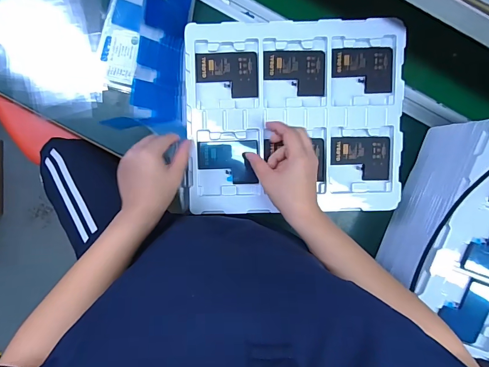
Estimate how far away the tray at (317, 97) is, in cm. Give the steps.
Edges: (184, 113), (401, 113)
Real size: about 32.3 cm
Apparent size = 401 - 184 = 217 px
Focal length: about 330 px
Depth = focal length * real size / apparent size = 330 * 32.3 / 217 = 49.1 cm
